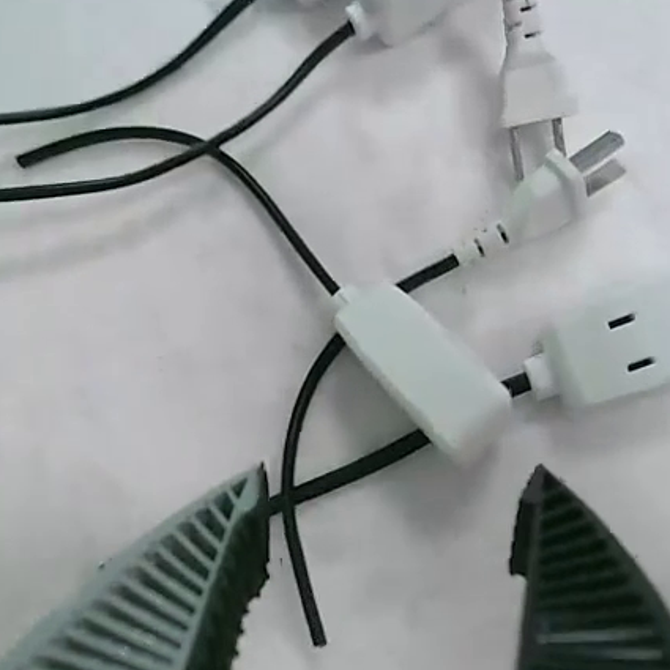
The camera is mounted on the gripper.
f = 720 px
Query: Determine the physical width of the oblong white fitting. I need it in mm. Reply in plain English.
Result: That'd be about 23 mm.
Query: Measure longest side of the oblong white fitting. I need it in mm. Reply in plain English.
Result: It comes to about 54 mm.
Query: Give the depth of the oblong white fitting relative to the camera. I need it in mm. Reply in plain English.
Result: Somewhere near 186 mm.
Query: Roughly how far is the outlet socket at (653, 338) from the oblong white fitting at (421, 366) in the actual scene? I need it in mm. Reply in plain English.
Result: approx 59 mm
